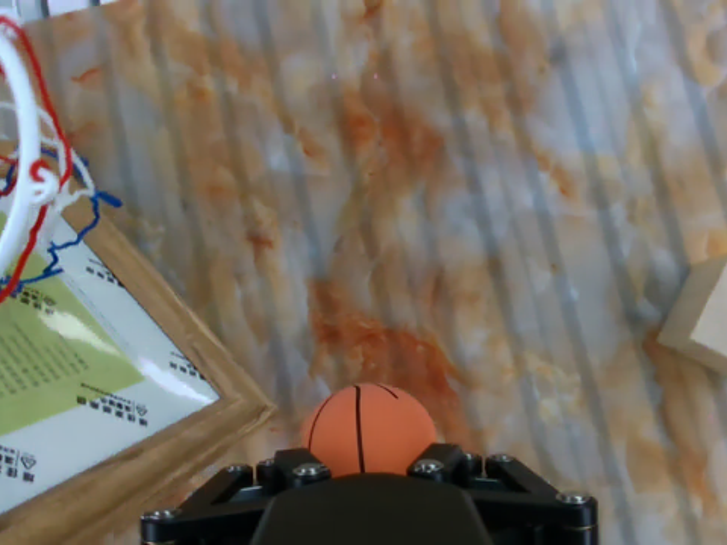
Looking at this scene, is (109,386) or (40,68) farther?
(40,68)

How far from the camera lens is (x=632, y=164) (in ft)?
1.545

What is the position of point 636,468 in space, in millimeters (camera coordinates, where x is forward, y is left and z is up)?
(445, -179, -128)

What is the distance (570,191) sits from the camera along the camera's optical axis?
0.472m

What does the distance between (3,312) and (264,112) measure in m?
0.226

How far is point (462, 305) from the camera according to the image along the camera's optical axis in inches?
18.48

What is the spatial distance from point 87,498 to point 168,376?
0.400ft

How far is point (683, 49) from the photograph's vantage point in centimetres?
47.8

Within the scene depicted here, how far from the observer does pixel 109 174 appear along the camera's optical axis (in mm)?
506

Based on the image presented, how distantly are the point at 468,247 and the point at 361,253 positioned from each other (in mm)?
75

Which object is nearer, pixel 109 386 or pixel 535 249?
pixel 109 386

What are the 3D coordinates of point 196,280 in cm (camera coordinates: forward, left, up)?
(49.0, 11.9, -0.6)

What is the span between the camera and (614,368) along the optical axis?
454mm

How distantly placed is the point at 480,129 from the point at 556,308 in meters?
0.136

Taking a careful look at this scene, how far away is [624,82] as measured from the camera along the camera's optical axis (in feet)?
1.571

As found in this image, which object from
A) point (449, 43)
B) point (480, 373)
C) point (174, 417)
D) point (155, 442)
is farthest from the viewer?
point (449, 43)

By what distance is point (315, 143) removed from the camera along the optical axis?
0.495m

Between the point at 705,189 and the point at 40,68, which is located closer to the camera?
the point at 705,189

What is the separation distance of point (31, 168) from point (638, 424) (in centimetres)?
38.7

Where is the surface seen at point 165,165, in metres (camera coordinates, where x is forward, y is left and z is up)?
(0.503, 0.144, 0.078)

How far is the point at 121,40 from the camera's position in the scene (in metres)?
0.518

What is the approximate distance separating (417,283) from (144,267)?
0.190 m

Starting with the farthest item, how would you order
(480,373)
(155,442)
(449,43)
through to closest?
(449,43) → (480,373) → (155,442)
